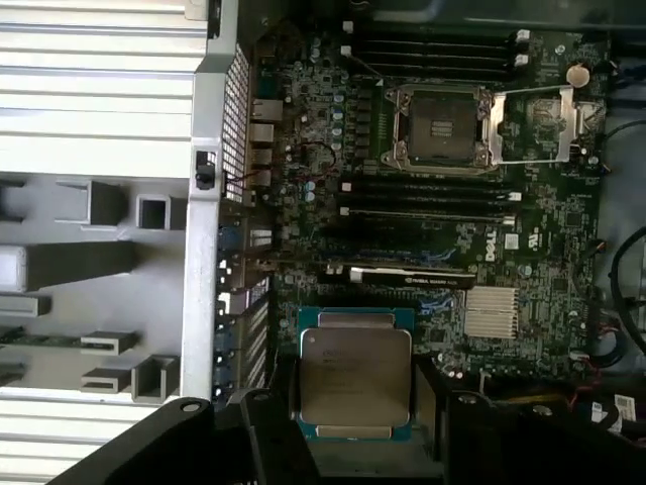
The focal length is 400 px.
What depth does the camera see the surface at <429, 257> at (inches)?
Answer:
14 inches
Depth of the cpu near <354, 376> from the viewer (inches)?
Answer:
6 inches
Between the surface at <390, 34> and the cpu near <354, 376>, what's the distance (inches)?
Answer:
12 inches
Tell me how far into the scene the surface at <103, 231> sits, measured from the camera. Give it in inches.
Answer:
15 inches
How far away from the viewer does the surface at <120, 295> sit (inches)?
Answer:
15 inches
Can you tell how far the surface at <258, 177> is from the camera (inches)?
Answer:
13 inches
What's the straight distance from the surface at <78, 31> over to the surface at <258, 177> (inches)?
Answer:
9 inches
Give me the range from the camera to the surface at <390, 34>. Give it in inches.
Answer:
14 inches
